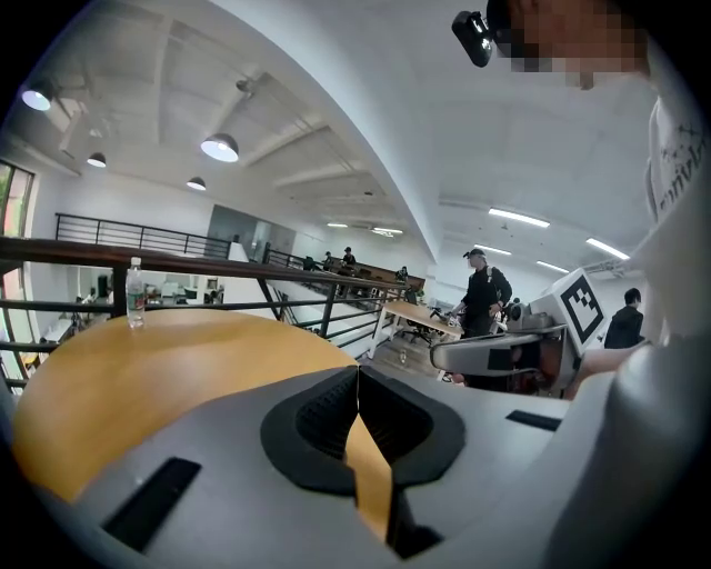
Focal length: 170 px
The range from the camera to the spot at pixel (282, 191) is 5.76 m.
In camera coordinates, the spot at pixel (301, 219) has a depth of 7.03 m.
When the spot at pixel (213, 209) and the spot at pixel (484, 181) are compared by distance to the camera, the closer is the spot at pixel (484, 181).
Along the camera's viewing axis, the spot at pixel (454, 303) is 5.64 m out.
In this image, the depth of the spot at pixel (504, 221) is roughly 3.57 m.
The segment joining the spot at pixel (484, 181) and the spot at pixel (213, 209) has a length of 7.33 m.
